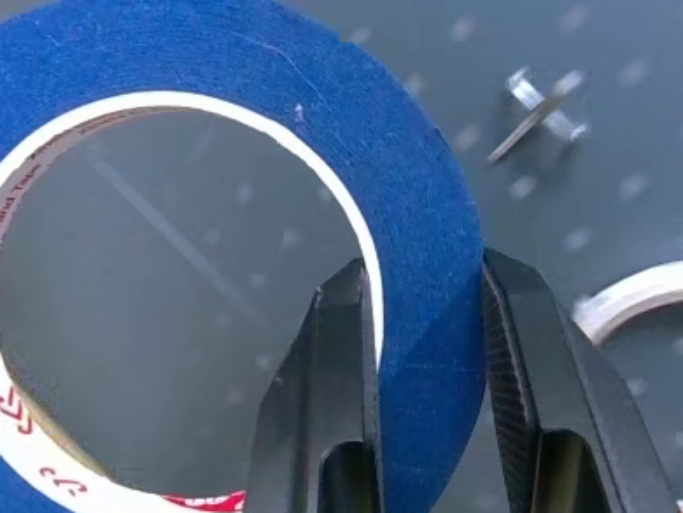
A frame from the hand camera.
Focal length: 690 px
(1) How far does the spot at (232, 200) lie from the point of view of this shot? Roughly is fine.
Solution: 190 millimetres.
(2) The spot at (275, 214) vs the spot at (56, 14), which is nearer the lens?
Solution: The spot at (56, 14).
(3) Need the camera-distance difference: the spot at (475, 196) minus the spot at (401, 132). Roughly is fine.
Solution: 61 millimetres.
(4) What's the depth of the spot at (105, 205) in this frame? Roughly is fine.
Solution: 202 millimetres.
